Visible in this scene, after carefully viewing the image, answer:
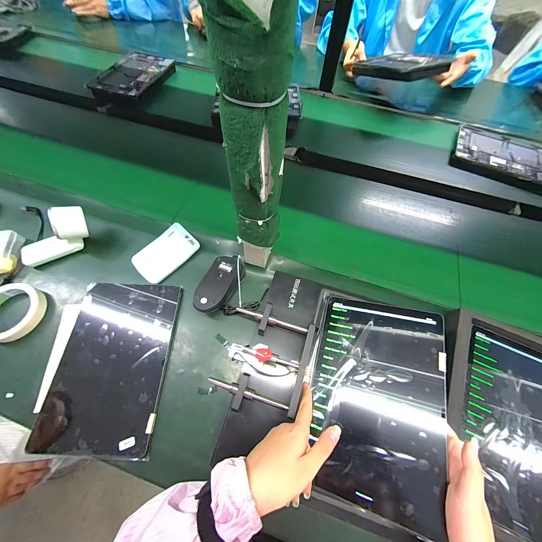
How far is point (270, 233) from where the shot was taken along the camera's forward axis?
0.350 m

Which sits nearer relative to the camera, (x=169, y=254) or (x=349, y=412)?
(x=349, y=412)

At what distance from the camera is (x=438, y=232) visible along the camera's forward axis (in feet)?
1.733

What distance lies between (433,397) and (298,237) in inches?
13.48

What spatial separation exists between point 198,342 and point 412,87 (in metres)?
1.308

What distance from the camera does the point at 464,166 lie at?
0.636 metres

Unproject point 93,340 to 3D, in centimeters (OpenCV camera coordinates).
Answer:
(-29.4, 11.5, 38.7)

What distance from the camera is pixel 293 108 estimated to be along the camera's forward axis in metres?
0.696

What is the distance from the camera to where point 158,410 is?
355 mm

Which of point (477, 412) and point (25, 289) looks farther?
point (25, 289)

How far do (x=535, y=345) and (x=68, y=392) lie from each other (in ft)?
2.487

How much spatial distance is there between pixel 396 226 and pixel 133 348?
1.913ft

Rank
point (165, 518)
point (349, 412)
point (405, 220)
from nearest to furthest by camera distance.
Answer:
point (165, 518)
point (349, 412)
point (405, 220)

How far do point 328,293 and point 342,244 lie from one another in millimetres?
147

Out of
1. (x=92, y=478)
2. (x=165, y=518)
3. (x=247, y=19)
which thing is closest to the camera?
(x=247, y=19)

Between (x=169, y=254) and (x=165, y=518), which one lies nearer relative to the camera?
(x=165, y=518)

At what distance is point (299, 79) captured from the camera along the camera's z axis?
34.97 inches

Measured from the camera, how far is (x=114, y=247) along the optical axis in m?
0.485

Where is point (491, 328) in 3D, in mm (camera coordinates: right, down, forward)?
(391, 102, 413)

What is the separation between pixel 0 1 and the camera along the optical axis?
3.612ft

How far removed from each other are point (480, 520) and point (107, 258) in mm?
643

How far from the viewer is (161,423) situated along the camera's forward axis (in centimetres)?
34.9

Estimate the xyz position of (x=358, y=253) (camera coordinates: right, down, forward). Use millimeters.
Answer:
(187, -38, 500)
